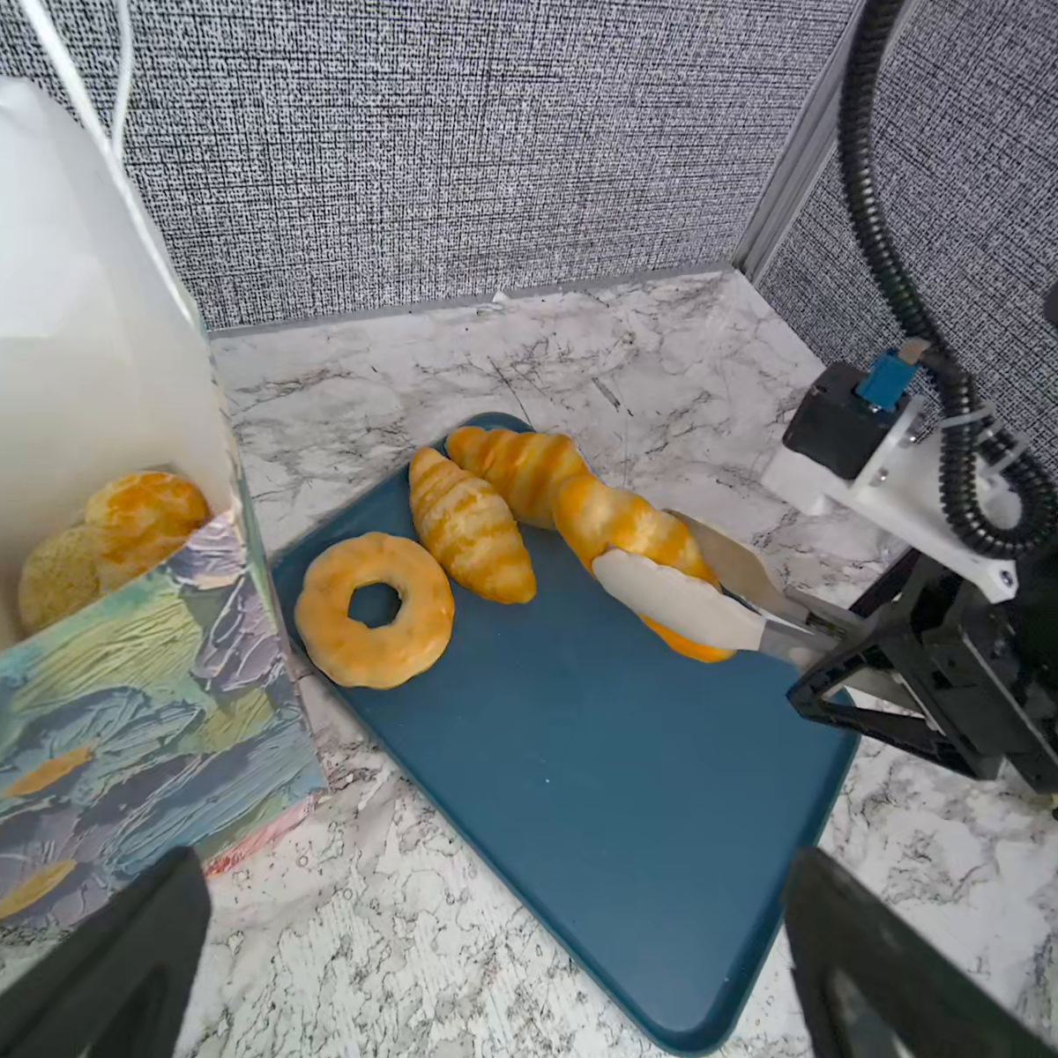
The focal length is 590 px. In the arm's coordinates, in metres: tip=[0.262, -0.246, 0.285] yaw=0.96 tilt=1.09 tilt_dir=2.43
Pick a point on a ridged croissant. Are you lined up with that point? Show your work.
Ridged croissant: at (602, 516)
Going straight down, the gripper lands at: (389, 956)
Offset right in the image: about 0.094 m
Offset up in the image: about 0.185 m
Image right, in the arm's axes = (cos(yaw), sin(yaw)) = (cos(0.96), sin(0.96)) = (0.574, 0.819)
Image up, in the arm's axes = (-sin(yaw), cos(yaw)) = (-0.819, 0.574)
Move = offset right * image right + offset up * image up = 0.094 * (0.574, 0.819) + 0.185 * (-0.819, 0.574) = (-0.098, 0.183) m
Target = tip + move = (0.262, -0.246) + (-0.098, 0.183) = (0.164, -0.063) m
Distance to move = sqrt((-0.098)^2 + 0.183^2) = 0.208 m
Lined up (within 0.02 m)? 0.208 >= 0.02, so no
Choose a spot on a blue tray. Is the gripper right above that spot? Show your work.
Blue tray: at (632, 777)
Going straight down, the gripper lands at: (389, 956)
Offset right in the image: about 0.149 m
Offset up in the image: about 0.091 m
Image right, in the arm's axes = (cos(yaw), sin(yaw)) = (cos(0.96), sin(0.96)) = (0.574, 0.819)
Image up, in the arm's axes = (-sin(yaw), cos(yaw)) = (-0.819, 0.574)
Move = offset right * image right + offset up * image up = 0.149 * (0.574, 0.819) + 0.091 * (-0.819, 0.574) = (0.011, 0.174) m
Target = tip + move = (0.262, -0.246) + (0.011, 0.174) = (0.273, -0.072) m
Distance to move = sqrt(0.011^2 + 0.174^2) = 0.174 m
Lined up (within 0.02 m)? 0.174 >= 0.02, so no
